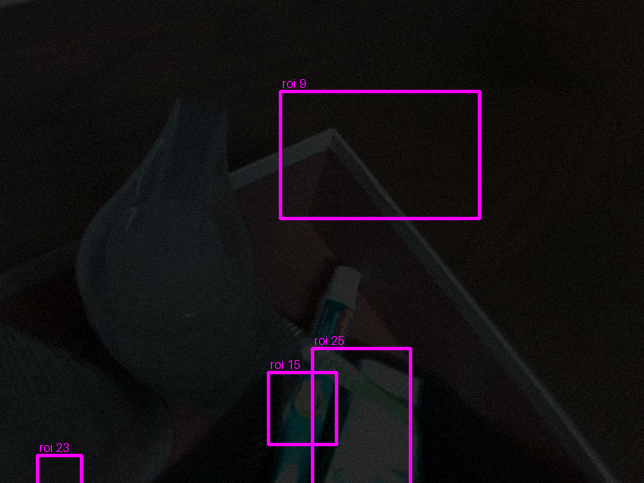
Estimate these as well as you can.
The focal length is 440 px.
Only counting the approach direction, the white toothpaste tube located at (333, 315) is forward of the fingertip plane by 12.7 centimeters.
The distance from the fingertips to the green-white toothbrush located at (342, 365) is 12.6 centimeters.
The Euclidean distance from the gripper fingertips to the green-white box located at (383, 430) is 12.9 centimeters.
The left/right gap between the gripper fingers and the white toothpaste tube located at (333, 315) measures 0.3 centimeters to the left.
